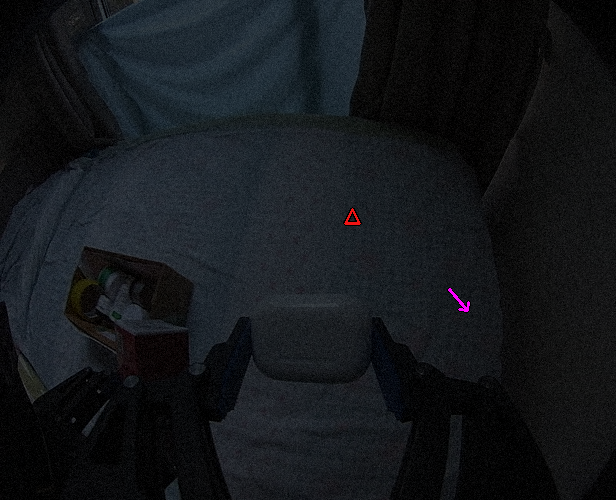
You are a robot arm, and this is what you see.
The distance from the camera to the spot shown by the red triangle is 43.2 cm.
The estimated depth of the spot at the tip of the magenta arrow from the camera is 34.0 cm.
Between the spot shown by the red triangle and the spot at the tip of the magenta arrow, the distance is 27.7 cm.
